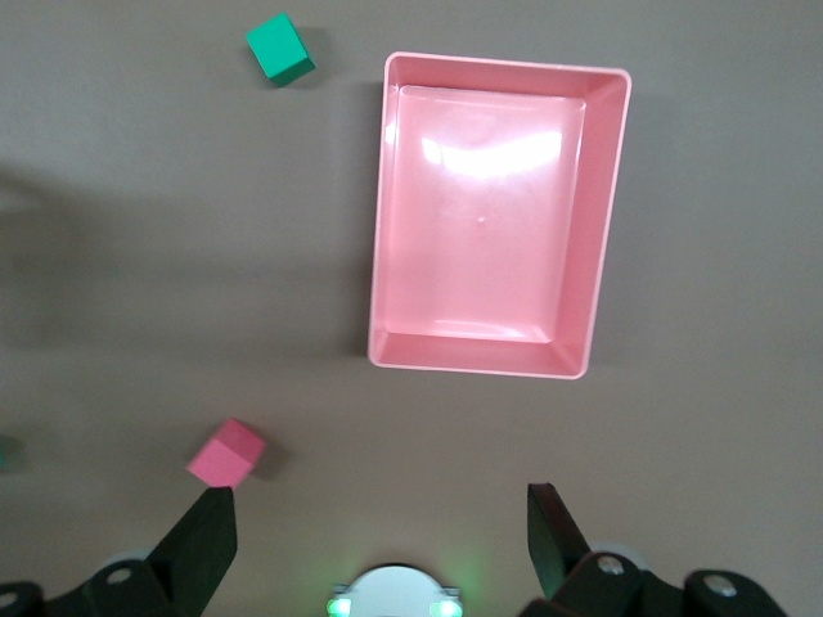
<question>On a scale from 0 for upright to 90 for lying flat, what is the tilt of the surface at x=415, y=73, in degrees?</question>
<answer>6°</answer>
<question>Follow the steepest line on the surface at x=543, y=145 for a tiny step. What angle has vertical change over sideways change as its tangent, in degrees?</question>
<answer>1°</answer>
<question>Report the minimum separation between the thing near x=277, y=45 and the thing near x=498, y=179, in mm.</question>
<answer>85 millimeters</answer>
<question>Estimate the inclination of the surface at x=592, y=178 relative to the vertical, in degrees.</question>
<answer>5°</answer>
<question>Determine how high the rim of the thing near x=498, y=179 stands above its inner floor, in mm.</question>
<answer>91 millimeters</answer>
